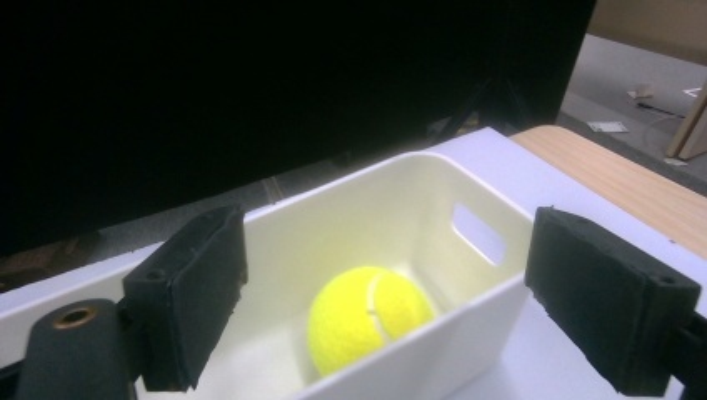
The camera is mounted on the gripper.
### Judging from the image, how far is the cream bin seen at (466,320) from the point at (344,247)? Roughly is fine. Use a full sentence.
A straight line from the cream bin seen at (466,320) to the point at (344,247) would be 99 mm long.

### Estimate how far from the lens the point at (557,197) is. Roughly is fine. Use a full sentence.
The point at (557,197) is at a depth of 313 mm.

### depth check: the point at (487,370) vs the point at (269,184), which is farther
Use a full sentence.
In this photo, of the point at (487,370) and the point at (269,184), the more distant one is the point at (269,184).

